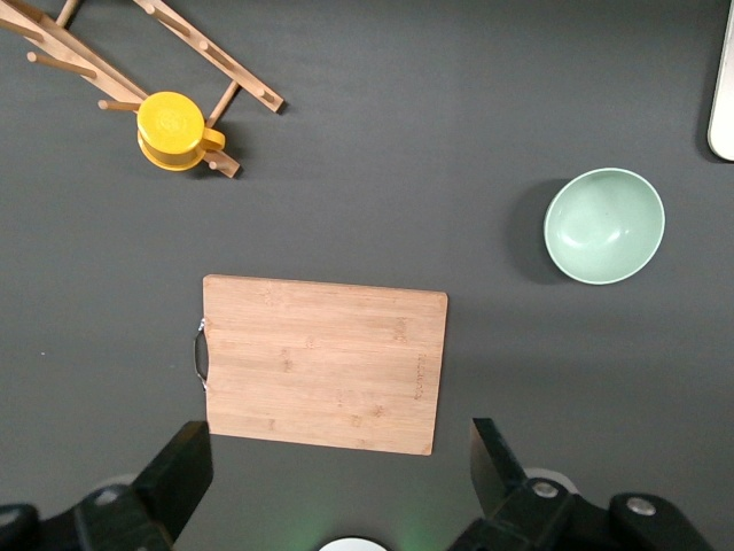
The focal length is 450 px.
Q: Looking at the bowl @ (604, 220) and the cutting board @ (325, 364), which would measure shorter in length if you took a ruler to it?
A: the bowl
Q: For a robot that picked up the bowl @ (604, 220), which way would it carry it to reach the cutting board @ (325, 364), left or right in the frame?
A: left
Q: Image-space vertical direction needed to move the bowl @ (604, 220) onto the cutting board @ (325, 364): up or down?
A: down
